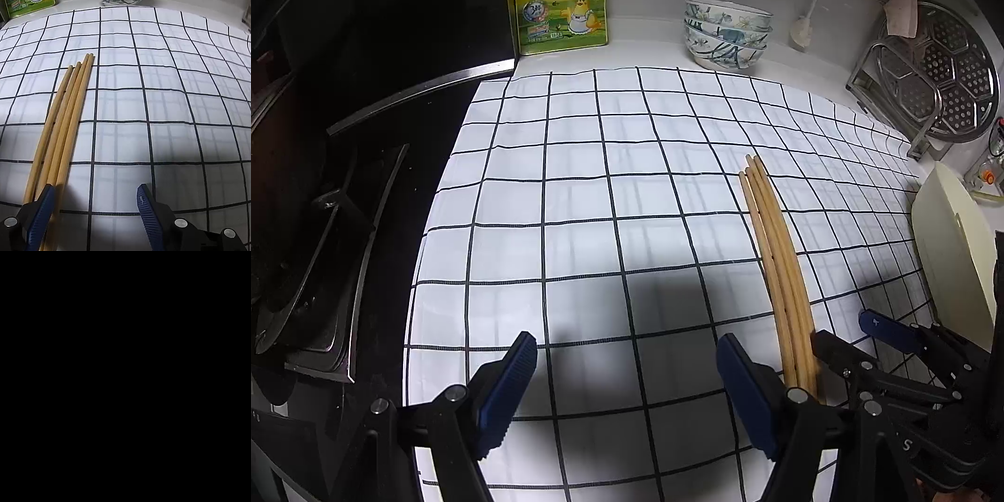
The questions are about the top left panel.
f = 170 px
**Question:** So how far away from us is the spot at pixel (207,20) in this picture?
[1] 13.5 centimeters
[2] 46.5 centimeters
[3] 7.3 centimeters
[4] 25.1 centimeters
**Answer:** 4

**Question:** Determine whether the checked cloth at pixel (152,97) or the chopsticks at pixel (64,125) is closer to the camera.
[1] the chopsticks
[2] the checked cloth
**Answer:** 1

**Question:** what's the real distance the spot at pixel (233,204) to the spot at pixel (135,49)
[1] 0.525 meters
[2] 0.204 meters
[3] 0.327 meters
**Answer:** 2

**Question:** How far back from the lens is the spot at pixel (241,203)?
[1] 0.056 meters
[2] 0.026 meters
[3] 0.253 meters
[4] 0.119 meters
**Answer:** 4

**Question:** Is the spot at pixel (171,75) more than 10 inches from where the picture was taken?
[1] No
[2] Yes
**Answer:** 1

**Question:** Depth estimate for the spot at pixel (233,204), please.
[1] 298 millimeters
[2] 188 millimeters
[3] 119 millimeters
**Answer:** 3

